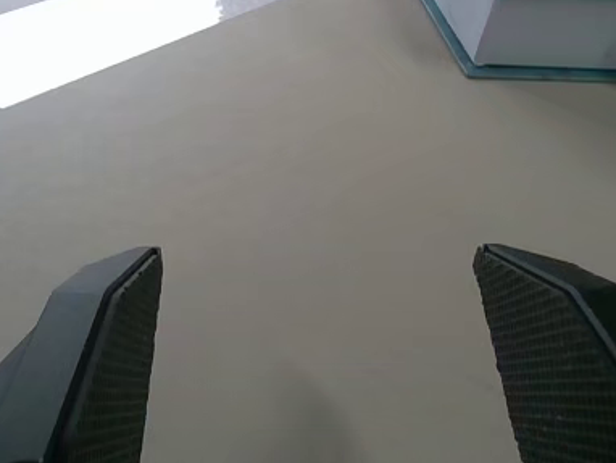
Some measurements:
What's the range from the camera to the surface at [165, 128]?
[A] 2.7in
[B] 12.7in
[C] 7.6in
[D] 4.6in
[C] 7.6in
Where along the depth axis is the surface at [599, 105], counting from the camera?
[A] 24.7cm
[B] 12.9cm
[A] 24.7cm
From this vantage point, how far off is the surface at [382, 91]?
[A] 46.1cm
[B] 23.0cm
[B] 23.0cm
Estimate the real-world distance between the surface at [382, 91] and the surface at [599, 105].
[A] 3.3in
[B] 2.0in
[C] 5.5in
[A] 3.3in
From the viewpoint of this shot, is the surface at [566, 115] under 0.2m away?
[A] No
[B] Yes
[A] No
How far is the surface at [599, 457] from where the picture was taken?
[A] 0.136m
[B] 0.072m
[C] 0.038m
[B] 0.072m
